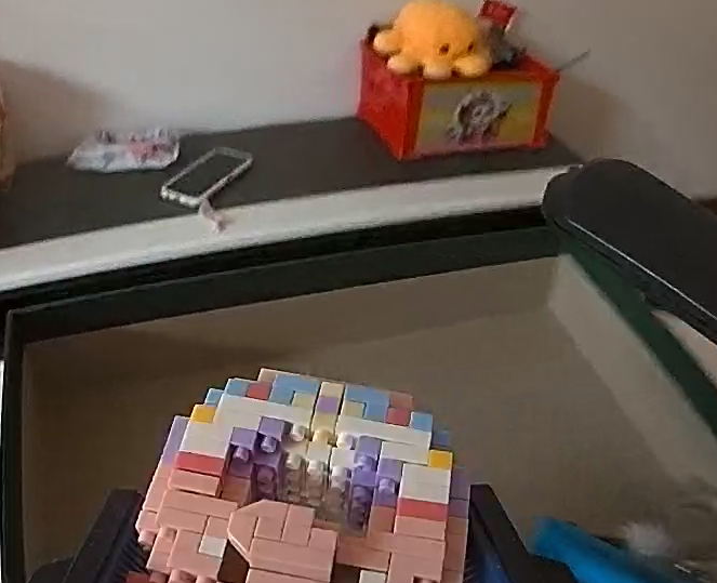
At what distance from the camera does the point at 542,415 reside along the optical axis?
30.5cm

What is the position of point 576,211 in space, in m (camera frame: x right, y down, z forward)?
(0.049, -0.018, 0.143)

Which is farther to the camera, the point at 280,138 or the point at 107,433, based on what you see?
the point at 280,138

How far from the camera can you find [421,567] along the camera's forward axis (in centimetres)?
8.9

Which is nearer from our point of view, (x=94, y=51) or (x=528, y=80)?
(x=94, y=51)

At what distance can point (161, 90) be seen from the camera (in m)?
1.127

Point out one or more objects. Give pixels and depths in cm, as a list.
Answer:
- box [52,334]: 25.9 cm

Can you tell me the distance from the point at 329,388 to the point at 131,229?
90.0cm

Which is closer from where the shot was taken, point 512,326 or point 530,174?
point 512,326

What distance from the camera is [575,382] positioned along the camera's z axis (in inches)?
12.74

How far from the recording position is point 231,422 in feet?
0.341

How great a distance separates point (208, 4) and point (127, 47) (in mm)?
158

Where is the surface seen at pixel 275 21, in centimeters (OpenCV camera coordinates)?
(-14.2, -49.0, 113.1)

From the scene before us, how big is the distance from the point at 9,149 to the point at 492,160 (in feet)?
2.834

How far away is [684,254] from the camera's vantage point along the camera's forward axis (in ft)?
0.446

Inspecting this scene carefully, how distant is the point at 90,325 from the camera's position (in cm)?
26.6

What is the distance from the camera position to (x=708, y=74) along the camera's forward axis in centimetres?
160.1

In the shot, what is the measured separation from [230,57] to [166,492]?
3.798 ft
